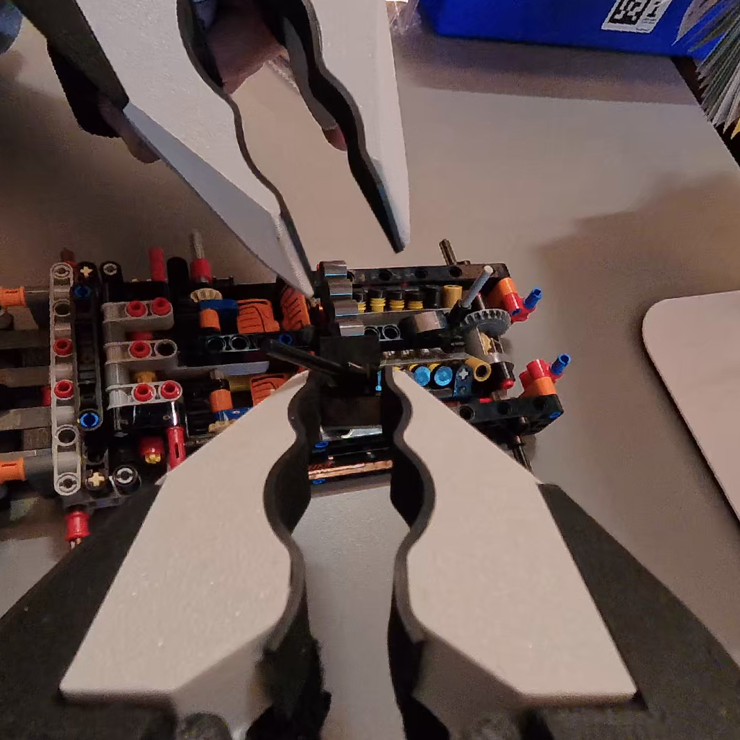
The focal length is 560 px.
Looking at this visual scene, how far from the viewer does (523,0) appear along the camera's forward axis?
37.5cm

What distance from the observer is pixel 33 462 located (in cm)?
16.3

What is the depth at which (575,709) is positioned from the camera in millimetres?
60

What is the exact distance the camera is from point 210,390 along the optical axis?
0.193 metres

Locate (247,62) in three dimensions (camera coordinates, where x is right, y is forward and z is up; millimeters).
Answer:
(-44, 207, 105)

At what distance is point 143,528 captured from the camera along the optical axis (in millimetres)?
81

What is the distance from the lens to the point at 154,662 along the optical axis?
62mm

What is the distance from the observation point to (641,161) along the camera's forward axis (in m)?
0.369

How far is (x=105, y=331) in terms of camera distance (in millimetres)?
184

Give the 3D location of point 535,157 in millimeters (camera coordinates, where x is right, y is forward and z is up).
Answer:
(95, 345, 119)

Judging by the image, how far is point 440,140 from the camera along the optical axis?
0.334 metres
